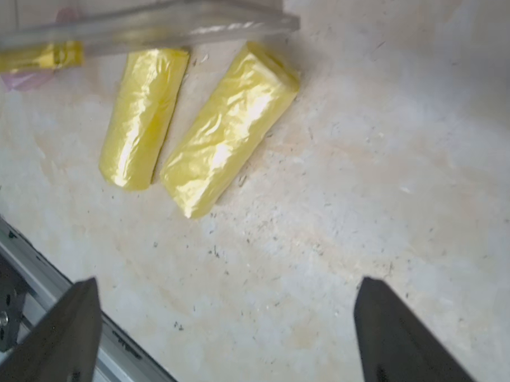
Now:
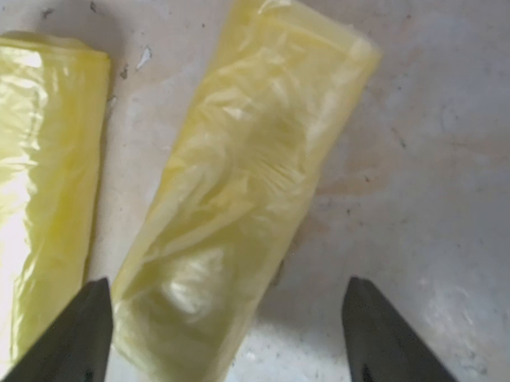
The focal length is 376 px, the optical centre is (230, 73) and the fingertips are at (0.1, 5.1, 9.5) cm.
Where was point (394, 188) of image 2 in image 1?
[303, 157]
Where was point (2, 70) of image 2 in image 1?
[140, 54]
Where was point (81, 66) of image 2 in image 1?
[174, 58]
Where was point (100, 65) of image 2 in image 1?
[183, 58]
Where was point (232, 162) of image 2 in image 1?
[221, 119]
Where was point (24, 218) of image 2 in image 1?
[138, 120]
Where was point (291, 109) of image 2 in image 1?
[249, 103]
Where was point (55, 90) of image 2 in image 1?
[159, 67]
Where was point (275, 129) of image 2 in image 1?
[241, 110]
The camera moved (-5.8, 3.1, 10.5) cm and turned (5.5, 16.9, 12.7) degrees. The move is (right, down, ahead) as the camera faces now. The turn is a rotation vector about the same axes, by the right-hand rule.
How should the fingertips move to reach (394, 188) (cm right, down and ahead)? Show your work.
Match in image 1: (303, 157)
Lens distortion: small
Corrected for the turn = (303, 157) rotated by (-5.5, -16.9, -12.7) degrees = (213, 188)
Parallax in x = 213 − 394 = -181 px
Pixels from centre = 213 − 230 = -17 px
Depth = (focal length × move right − pixels from centre × move ahead) ÷ parallax = (376 × (-5.8) − (-17) × 10.5) ÷ (-181) = (-2180.8 − (-178.5)) ÷ (-181) = -2002.3 ÷ (-181) = 11.1 cm
Right of the camera ≈ 4.8 cm
Down from the camera ≈ 3.1 cm
Offset = (right, down, depth) − fingertips = (4.8, 3.1, 11.1) − (0.1, 5.1, 9.5) = (4.7, -2.0, 1.6) cm
Is that point where the fingertips would close? no
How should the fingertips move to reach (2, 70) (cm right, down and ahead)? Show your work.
Match in image 1: (140, 54)
Lens distortion: small
Corrected for the turn = (140, 54) rotated by (-5.5, -16.9, -12.7) degrees = (12, 126)
Parallax in y = 126 − 70 = 56 px
Pixels from centre = 126 − 73 = 53 px
Depth = (focal length × move down − pixels from centre × move ahead) ÷ parallax = (376 × 3.1 − 53 × 10.5) ÷ 56 = (1165.6 − 556.5) ÷ 56 = 609.1 ÷ 56 = 10.9 cm
Right of the camera = (x − centre x) × depth ÷ focal length = (2 − 230) × 10.9 ÷ 376 = -6.6 cm
Down from the camera = (y − centre y) × depth ÷ focal length = (70 − 73) × 10.9 ÷ 376 = -0.1 cm
Offset = (right, down, depth) − fingertips = (-6.6, -0.1, 10.9) − (0.1, 5.1, 9.5) = (-6.7, -5.2, 1.4) cm
Is that point where the fingertips would close? no
